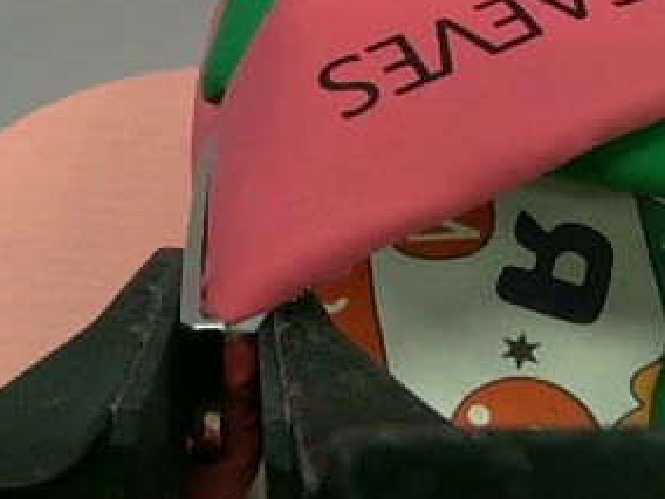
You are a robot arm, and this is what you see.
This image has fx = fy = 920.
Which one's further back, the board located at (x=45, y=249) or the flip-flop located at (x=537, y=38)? When the board located at (x=45, y=249) and the flip-flop located at (x=537, y=38) are compared by camera distance, the farther is the board.
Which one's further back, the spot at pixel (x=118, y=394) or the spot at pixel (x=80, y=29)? When the spot at pixel (x=118, y=394) and the spot at pixel (x=80, y=29) are compared by camera distance, the farther is the spot at pixel (x=80, y=29).
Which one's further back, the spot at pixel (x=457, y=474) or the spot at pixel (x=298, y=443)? When the spot at pixel (x=457, y=474) and the spot at pixel (x=298, y=443) are compared by camera distance, the farther is the spot at pixel (x=298, y=443).
